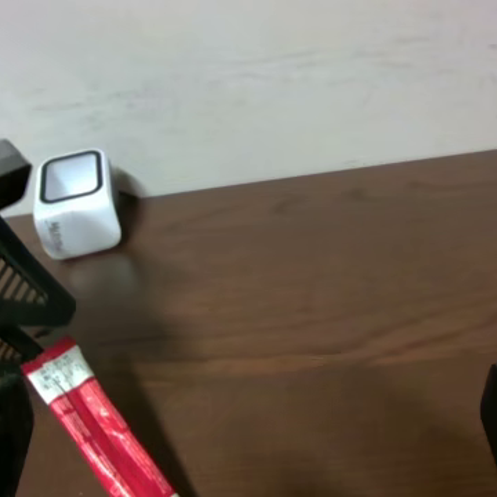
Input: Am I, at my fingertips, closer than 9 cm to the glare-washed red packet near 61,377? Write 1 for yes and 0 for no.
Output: 0
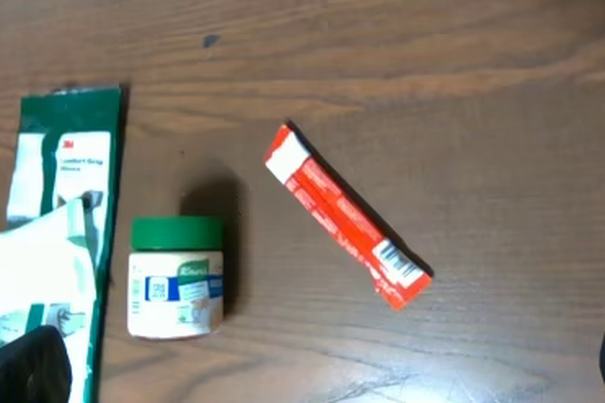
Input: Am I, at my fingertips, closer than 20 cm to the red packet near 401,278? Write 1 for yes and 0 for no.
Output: 0
